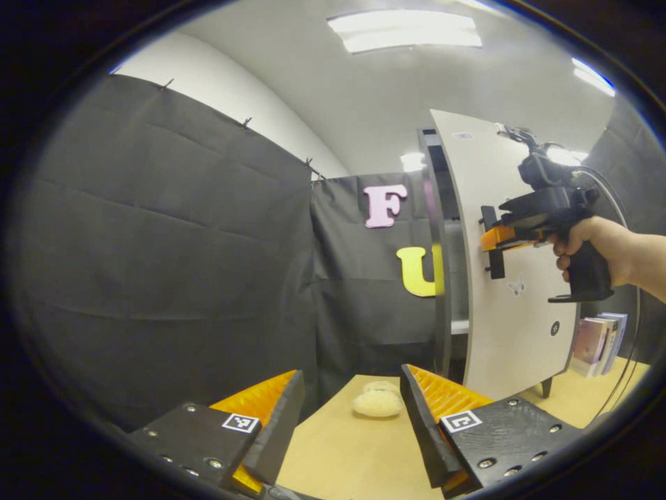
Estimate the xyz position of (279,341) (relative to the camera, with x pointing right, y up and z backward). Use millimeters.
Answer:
(-265, -501, -982)

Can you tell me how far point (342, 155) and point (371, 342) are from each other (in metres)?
2.899

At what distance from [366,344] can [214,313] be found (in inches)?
30.31

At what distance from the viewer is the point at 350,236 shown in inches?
53.29

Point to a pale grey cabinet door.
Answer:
(514, 278)

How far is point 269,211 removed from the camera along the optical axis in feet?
3.702

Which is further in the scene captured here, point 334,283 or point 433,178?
point 334,283

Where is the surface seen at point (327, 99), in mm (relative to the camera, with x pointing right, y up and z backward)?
(-93, 1884, -1940)

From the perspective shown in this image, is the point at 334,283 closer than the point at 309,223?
Yes

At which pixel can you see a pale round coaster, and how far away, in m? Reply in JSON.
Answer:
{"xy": [378, 403], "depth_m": 0.503}

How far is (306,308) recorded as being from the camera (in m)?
1.166

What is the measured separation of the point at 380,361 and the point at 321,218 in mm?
1025

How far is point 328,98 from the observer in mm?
1926

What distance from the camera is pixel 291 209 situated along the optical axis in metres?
1.295

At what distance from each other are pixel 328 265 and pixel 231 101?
5.380 ft

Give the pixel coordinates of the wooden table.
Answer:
(346, 453)

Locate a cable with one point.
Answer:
(639, 320)

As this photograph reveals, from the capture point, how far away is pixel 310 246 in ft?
4.492

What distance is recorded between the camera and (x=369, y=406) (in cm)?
50.0

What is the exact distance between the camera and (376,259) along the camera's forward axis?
1.246 metres

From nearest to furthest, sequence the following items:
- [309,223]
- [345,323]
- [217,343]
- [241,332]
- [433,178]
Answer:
[433,178] → [217,343] → [241,332] → [345,323] → [309,223]
